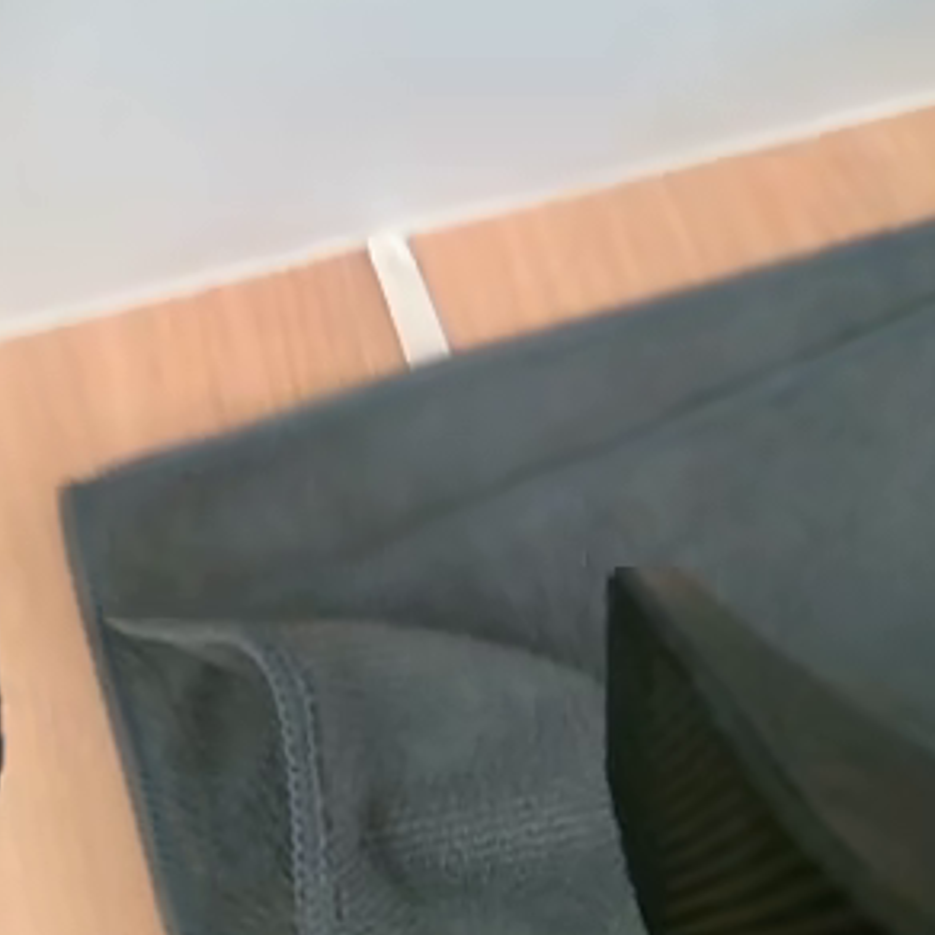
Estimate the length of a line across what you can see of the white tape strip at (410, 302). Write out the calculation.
Real size ≈ 3.3 cm
Endpoints: (386, 235), (430, 358)
Apparent size = √((430 − 386)² + (358 − 235)²) = 131 px
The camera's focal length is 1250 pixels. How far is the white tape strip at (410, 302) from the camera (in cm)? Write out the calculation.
Distance from the camera = focal length × real size ÷ apparent size = 1250 × 3.3 ÷ 131 = 31.5 cm
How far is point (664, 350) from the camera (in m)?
0.296
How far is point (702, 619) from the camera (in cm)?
9.5
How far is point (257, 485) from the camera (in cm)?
27.1
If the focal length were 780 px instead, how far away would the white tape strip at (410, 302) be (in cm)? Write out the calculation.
Distance from the camera = focal length × real size ÷ apparent size = 780 × 3.3 ÷ 131 = 19.6 cm
